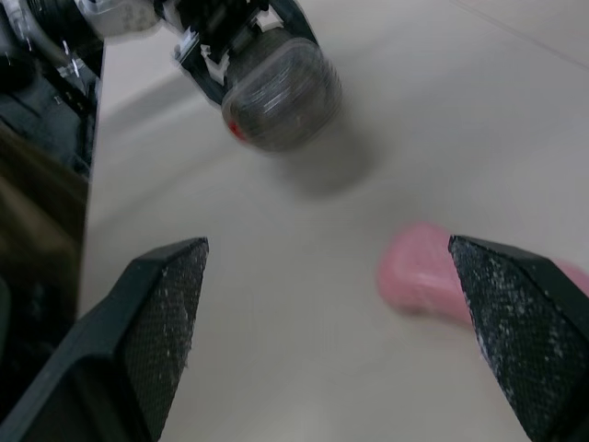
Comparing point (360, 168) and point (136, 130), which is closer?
point (360, 168)

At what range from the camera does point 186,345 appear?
0.08 m

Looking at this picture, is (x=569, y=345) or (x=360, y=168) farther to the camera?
(x=360, y=168)

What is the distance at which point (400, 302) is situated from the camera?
16.8 cm

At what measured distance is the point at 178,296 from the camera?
0.257 feet

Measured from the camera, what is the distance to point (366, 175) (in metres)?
0.23

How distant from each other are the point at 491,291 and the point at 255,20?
0.24 metres

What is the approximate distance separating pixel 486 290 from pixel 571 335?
25 mm

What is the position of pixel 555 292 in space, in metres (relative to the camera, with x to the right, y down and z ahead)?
(0.047, 0.013, 0.065)

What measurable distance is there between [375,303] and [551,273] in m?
0.11

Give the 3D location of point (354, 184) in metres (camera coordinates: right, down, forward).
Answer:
(0.037, -0.023, 0.226)

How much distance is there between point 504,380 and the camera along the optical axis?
7.6 centimetres

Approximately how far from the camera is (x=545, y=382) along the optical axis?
0.07 metres

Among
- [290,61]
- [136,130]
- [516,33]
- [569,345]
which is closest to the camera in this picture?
[569,345]

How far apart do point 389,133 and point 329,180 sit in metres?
0.05

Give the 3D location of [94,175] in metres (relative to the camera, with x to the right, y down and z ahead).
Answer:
(-0.208, -0.048, 0.368)

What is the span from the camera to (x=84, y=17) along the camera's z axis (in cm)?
30.7

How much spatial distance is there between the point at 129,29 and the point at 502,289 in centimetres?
35.7

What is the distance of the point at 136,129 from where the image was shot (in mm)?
382

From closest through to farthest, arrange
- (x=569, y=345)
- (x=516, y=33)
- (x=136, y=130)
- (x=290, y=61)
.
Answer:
1. (x=569, y=345)
2. (x=290, y=61)
3. (x=516, y=33)
4. (x=136, y=130)

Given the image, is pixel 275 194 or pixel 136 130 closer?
pixel 275 194

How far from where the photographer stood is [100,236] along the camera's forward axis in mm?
297
